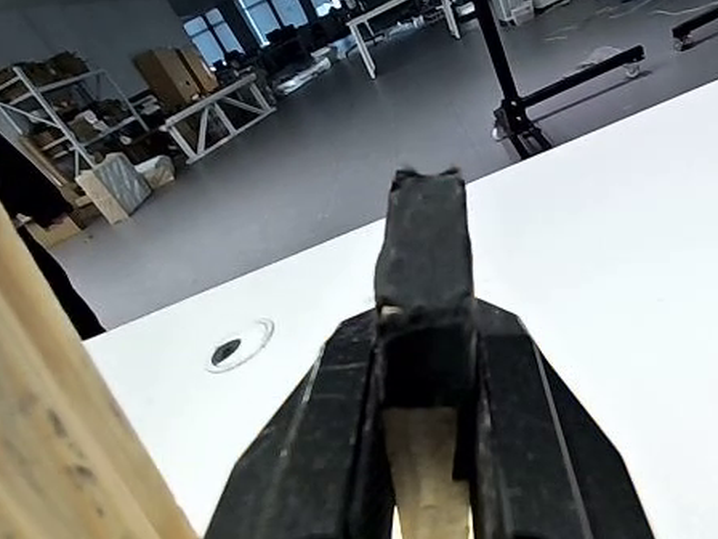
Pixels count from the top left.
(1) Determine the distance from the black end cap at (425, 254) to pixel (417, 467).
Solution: 1.3 in.
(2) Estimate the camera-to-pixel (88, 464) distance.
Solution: 4.1 in.
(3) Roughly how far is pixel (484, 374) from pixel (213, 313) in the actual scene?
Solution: 16.5 in.
